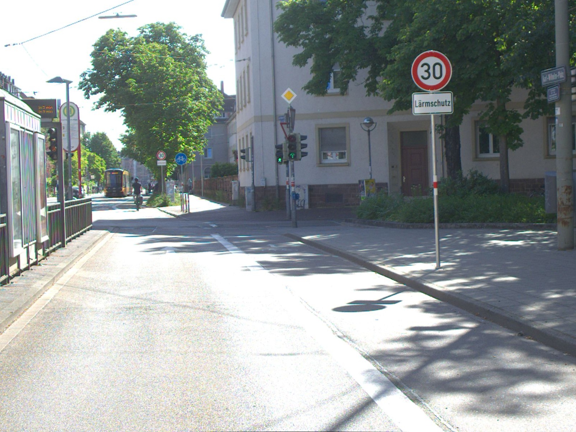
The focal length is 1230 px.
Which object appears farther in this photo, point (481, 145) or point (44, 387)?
point (481, 145)

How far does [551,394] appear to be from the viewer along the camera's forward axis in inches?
337

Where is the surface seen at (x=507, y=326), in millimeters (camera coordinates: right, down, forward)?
(2193, 1098, 12308)

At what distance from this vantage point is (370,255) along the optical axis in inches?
863

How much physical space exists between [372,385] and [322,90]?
38131 millimetres

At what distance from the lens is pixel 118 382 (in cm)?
920

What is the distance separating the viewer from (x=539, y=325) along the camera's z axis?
11.5m

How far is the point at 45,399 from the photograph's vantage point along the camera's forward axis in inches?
334

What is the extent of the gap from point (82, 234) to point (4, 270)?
42.7 feet

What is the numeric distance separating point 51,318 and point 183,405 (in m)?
5.68

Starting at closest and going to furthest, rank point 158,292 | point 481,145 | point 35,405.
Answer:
point 35,405 → point 158,292 → point 481,145

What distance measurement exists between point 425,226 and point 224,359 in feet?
66.6

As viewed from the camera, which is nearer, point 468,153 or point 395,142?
point 468,153

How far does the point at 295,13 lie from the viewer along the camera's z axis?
46538 millimetres

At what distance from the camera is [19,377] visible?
9.46m

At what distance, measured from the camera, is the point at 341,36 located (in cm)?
4777

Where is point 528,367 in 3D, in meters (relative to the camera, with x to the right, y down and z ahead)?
(1.90, 1.18, 9.74)

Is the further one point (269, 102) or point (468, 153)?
point (269, 102)

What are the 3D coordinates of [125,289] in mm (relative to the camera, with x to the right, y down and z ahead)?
(-2203, 992, 16752)

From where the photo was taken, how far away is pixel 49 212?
20975mm

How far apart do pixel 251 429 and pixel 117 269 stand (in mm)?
13328

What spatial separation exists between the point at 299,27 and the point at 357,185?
8.07 metres

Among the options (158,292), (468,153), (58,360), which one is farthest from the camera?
(468,153)
